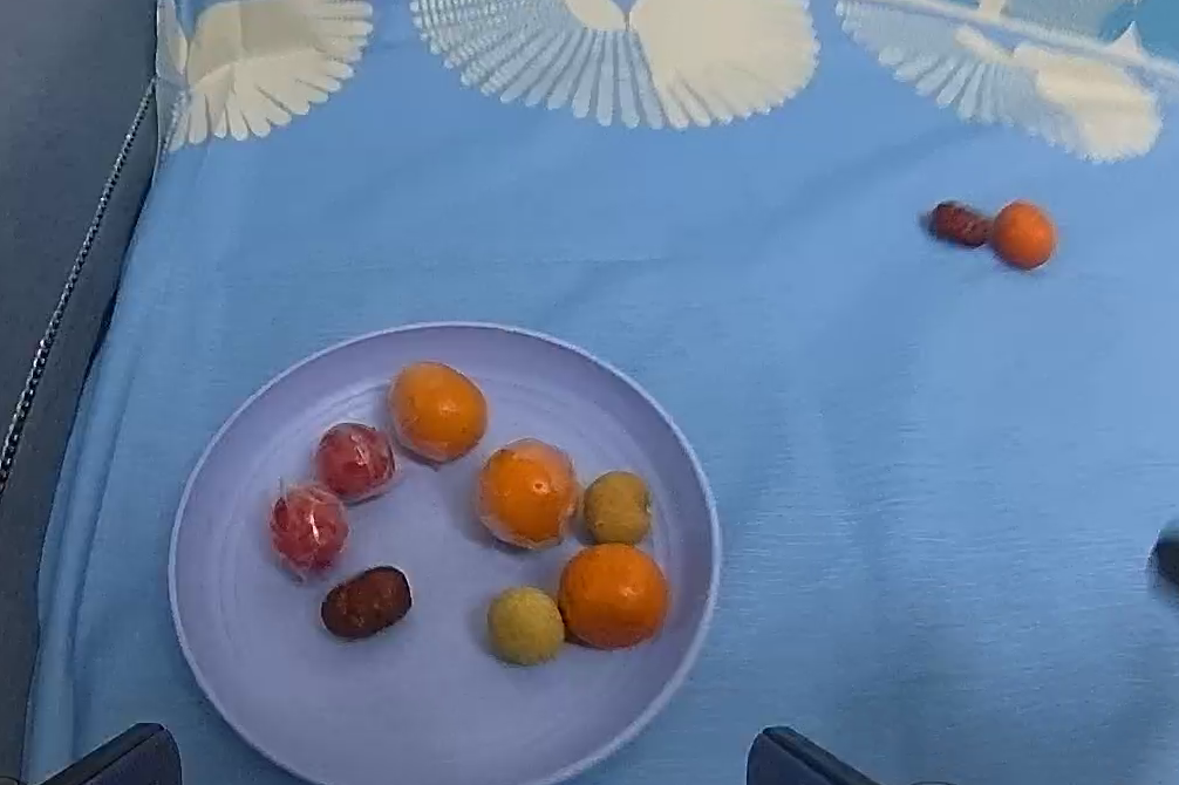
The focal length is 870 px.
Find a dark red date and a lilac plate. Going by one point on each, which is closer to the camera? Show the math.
Dark red date: at (960, 222), depth ≈ 39.3 cm
Lilac plate: at (263, 678), depth ≈ 30.3 cm
Comparison: 30.3 < 39.3
Closer to the camera: lilac plate
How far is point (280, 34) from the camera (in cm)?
50.3
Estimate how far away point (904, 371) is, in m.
0.365
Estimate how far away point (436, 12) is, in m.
0.509
